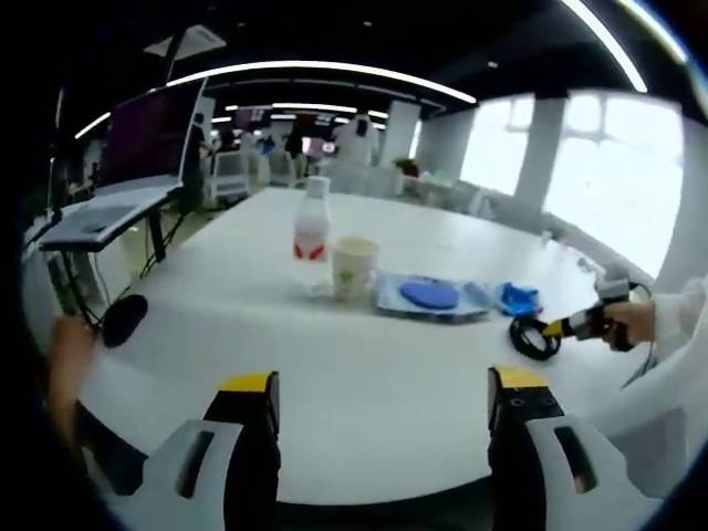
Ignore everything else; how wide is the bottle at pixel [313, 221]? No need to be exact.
0.05 metres.

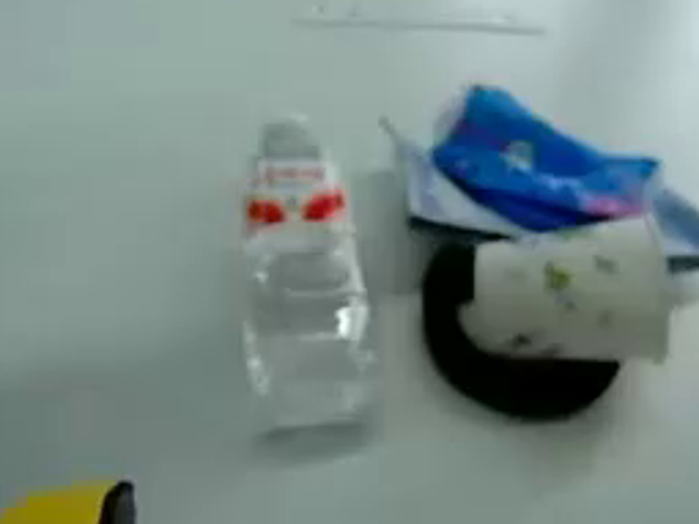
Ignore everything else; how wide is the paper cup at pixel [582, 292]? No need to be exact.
0.05 metres.

